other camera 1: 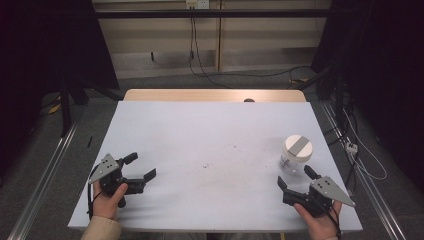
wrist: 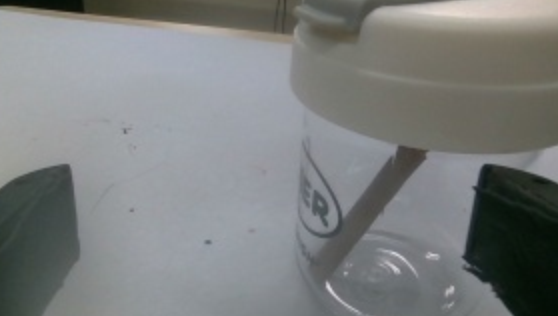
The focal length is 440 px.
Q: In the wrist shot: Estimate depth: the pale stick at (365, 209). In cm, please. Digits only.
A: 13.4
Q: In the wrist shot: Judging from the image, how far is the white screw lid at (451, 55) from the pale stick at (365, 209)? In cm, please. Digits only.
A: 5.3
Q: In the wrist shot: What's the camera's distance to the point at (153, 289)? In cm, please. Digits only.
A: 17.1
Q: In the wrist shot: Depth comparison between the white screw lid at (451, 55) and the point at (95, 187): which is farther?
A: point at (95, 187)
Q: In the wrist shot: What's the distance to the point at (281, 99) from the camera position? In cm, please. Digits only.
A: 33.7
